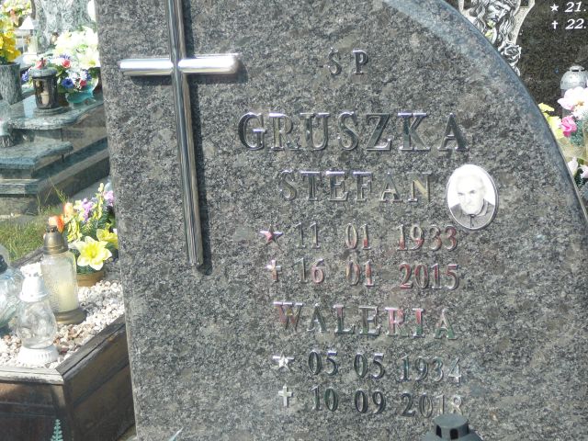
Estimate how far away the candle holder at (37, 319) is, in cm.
323.2
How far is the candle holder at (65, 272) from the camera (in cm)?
350.9
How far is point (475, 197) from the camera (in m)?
1.767
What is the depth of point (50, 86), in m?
6.272
